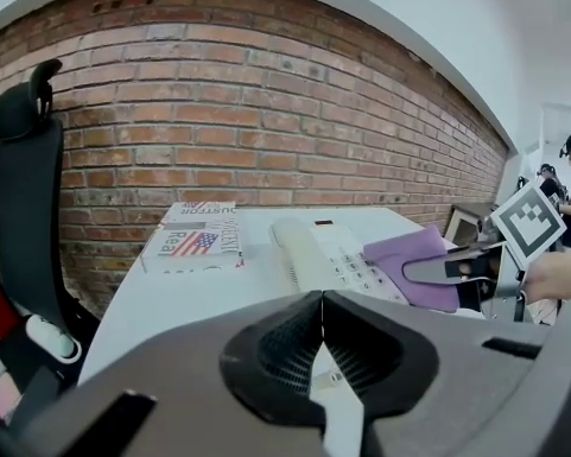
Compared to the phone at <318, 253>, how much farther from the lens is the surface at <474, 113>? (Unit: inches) 15.3 inches.
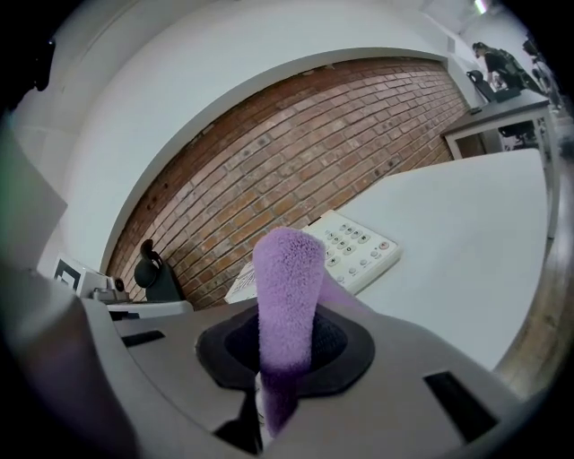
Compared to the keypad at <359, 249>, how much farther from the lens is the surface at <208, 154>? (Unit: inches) 14.5 inches.
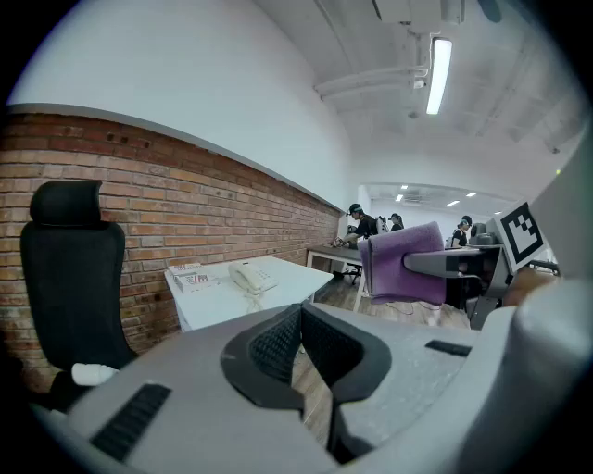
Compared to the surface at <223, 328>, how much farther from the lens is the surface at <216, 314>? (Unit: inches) 11.9 inches.
